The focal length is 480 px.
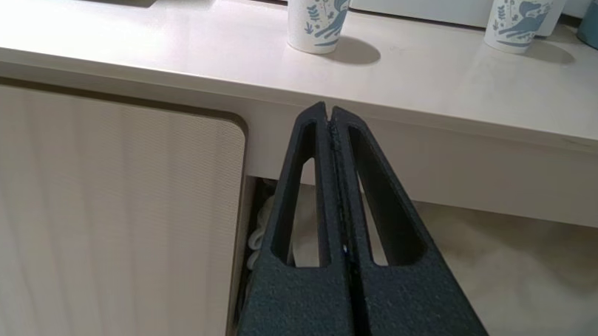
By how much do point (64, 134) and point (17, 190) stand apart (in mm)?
101

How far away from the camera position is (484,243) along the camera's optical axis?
28.43 inches

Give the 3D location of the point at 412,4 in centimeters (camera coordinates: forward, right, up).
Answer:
(60.3, 14.3, 20.9)

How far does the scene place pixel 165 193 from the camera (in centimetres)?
48.1

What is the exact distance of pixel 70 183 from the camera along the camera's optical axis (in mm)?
481

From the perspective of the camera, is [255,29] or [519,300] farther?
[519,300]

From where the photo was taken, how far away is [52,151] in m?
0.457

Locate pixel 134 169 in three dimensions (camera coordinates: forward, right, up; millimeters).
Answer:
(465, -159, -1)

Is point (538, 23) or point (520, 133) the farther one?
point (538, 23)

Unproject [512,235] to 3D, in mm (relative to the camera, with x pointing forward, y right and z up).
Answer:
(729, 317, -99)

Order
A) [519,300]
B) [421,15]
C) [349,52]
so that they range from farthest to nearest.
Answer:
[519,300], [421,15], [349,52]

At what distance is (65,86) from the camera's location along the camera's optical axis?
1.387 feet

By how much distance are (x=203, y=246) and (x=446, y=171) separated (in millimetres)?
264

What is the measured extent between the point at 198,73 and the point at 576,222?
0.403 metres

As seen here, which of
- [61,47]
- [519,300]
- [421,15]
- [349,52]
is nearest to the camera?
[61,47]

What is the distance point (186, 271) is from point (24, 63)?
0.276m

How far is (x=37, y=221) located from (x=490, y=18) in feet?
1.874

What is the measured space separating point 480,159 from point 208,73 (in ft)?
0.851

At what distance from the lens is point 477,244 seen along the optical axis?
72.3cm

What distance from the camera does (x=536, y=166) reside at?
0.451 m

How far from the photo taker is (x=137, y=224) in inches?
20.10

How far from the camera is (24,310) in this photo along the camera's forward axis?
61.5 cm
